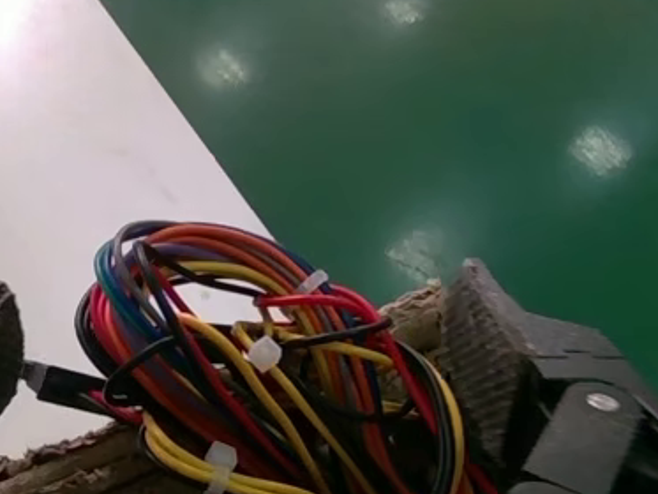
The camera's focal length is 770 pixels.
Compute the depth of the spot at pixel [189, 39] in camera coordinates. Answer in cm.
About 190.8 centimetres.
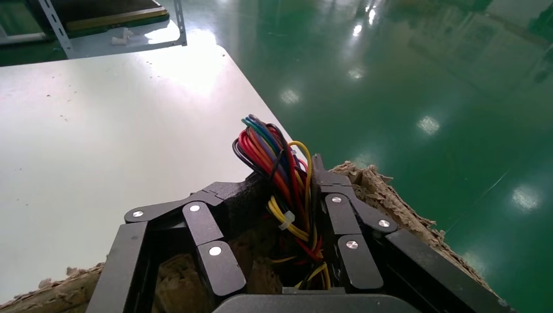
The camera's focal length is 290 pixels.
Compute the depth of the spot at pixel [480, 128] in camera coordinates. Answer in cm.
About 181.7 centimetres.
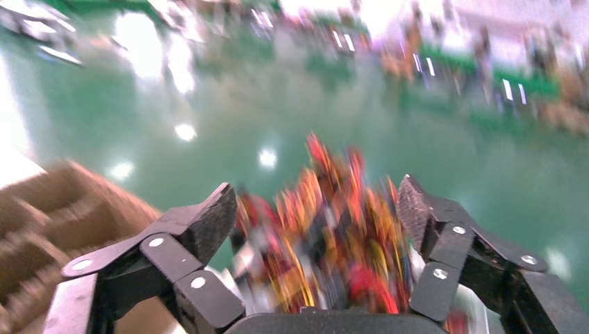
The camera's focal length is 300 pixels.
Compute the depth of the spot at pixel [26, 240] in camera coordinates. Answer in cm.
About 42.3 centimetres.
